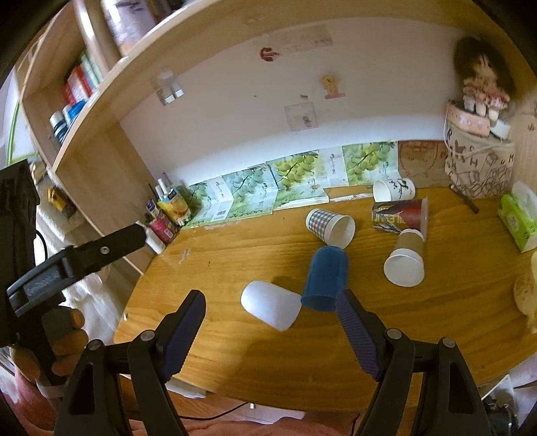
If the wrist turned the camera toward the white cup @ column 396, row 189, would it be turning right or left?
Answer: right
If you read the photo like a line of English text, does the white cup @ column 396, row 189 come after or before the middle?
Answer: after
